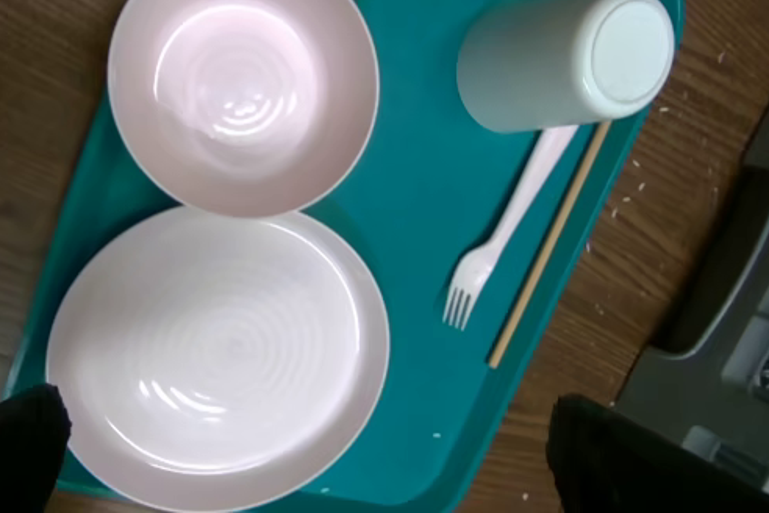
<question>the white bowl @ (243, 58) less than 17 inches from the end effector fingertips
A) No
B) Yes</question>
<answer>B</answer>
<question>What's the sideways correction so the jaws line up with the big teal serving tray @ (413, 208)?
A) left: 2.5 inches
B) right: 2.5 inches</question>
<answer>B</answer>
<question>The big teal serving tray: how far in front of the fingers, along the direction the hand points?
A) 5.7 inches
B) 8.4 inches</question>
<answer>B</answer>
